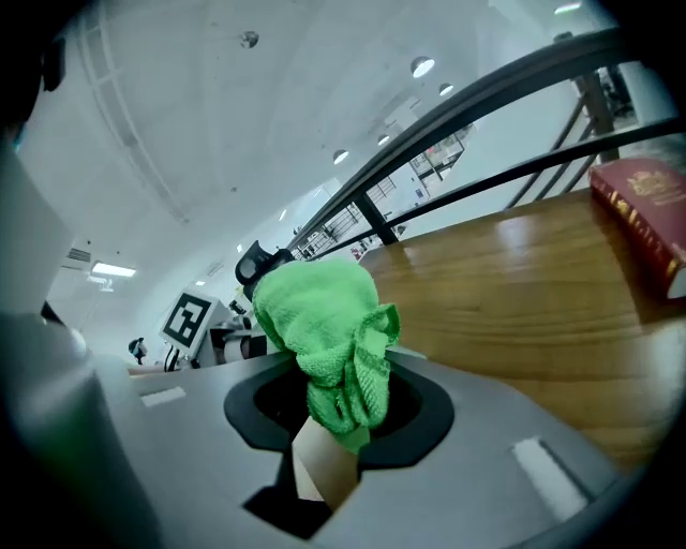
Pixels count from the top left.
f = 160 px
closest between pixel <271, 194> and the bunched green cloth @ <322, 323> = the bunched green cloth @ <322, 323>
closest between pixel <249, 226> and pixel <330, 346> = pixel <330, 346>
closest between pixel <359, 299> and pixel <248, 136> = pixel <359, 299>
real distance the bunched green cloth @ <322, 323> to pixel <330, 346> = 1.4 cm
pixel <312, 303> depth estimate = 8.2 cm
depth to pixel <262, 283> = 9.4 cm
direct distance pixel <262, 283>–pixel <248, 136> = 405.6 cm
